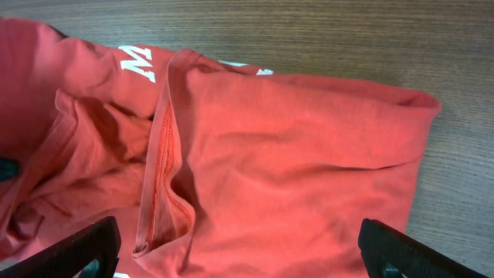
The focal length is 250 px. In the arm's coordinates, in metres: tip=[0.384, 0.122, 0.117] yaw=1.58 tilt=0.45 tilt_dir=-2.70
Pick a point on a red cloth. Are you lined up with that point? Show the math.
Red cloth: pixel (241, 163)
Spot straight below the gripper: (271, 178)
Gap right in the image: about -0.026 m
Gap up in the image: about 0.011 m
Image right, in the arm's axes = (cos(yaw), sin(yaw)) = (cos(1.58), sin(1.58)) = (-0.009, 1.000)
Image up, in the arm's axes = (-sin(yaw), cos(yaw)) = (-1.000, -0.009)
Move = gap right * image right + gap up * image up = -0.026 * (-0.009, 1.000) + 0.011 * (-1.000, -0.009) = (-0.011, -0.026) m
Target = tip + move = (0.384, 0.122) + (-0.011, -0.026) = (0.373, 0.096) m
Length of the move = sqrt((-0.011)^2 + (-0.026)^2) = 0.028 m
Lined up (within 0.02 m)? 0.028 >= 0.02, so no
